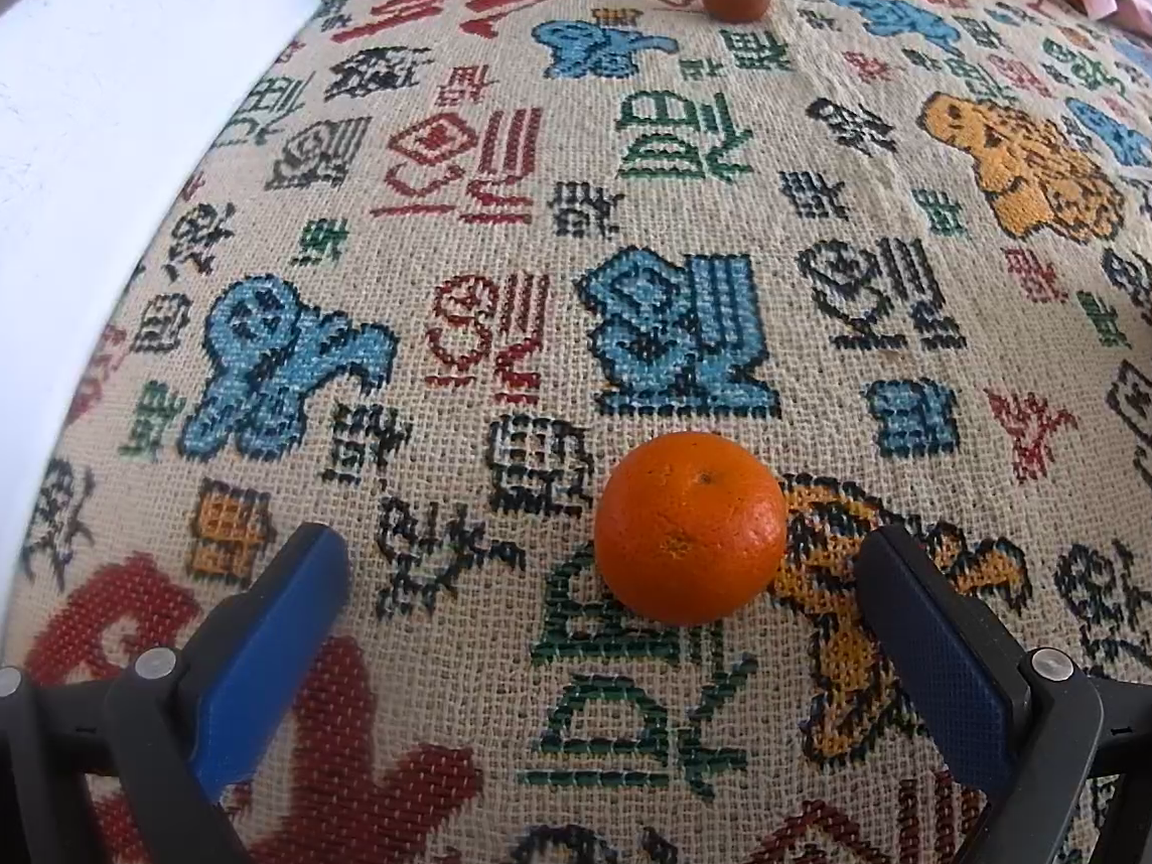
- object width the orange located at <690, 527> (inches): 1.2
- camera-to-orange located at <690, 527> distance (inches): 3.6
